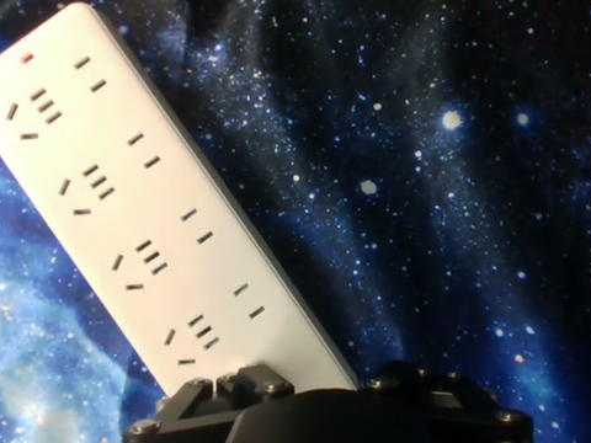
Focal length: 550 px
What depth would a depth sensor at the camera report for point (249, 170)? Use millimetres. No need to be exact.

Approximately 285 mm

Point (27, 329): less than 600 mm from camera? (Y/N)

Y

What's the distance from my viewpoint to point (374, 62)? Use millimetres. No need to be exact.

Approximately 277 mm

What's the camera's distance to point (436, 332)? Use millimetres. No need to be exact.

Approximately 275 mm

